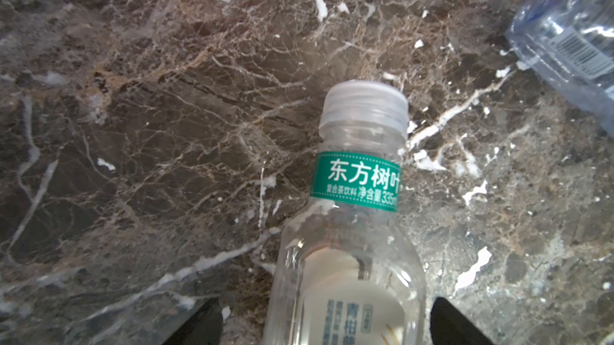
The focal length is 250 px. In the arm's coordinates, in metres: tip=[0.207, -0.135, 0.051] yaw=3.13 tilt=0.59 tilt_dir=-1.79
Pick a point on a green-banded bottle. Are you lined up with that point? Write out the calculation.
Green-banded bottle: at (344, 263)
Going straight down, the gripper lands at: (322, 312)
Gap right in the image ≈ 0.006 m
Gap up in the image ≈ 0.020 m
Image right, in the arm's axes = (cos(yaw), sin(yaw)) = (cos(3.13), sin(3.13)) = (-1.000, 0.012)
Image up, in the arm's axes = (-sin(yaw), cos(yaw)) = (-0.012, -1.000)
Move = gap right · image right + gap up · image up = 0.006 · (-1.000, 0.012) + 0.020 · (-0.012, -1.000) = (-0.006, -0.020) m
New position = tip + move = (0.207, -0.135) + (-0.006, -0.020) = (0.201, -0.155) m
Distance to move = √((-0.006)² + (-0.020)²) = 0.021 m
Lined up (within 0.02 m)? 0.021 ≥ 0.02, so no
